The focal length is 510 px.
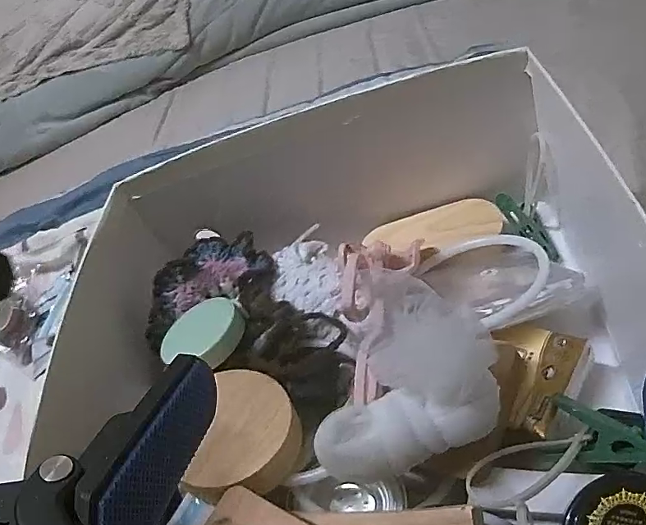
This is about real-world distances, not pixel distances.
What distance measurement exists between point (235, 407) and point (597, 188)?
7.22 inches

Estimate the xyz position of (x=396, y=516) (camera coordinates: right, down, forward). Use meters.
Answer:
(0.022, 0.092, 0.166)

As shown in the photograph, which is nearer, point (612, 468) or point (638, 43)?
point (612, 468)

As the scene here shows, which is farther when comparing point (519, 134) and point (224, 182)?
point (224, 182)

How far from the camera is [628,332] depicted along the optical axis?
0.19 metres

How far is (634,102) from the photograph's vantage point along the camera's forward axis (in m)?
0.35

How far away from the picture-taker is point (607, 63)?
1.269 ft

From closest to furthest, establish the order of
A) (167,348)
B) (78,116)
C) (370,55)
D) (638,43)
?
(167,348), (638,43), (370,55), (78,116)

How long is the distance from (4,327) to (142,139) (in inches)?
12.06

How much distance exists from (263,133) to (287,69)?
0.35 metres

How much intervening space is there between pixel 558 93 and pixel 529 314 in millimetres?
101

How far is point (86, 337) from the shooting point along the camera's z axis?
0.25 metres

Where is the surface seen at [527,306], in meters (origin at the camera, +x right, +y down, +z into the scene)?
(0.089, 0.021, 0.210)

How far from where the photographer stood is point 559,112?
205 millimetres

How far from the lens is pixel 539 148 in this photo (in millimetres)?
261

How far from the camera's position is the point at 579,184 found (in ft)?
0.69

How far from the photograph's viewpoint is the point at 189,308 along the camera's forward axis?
0.935 ft
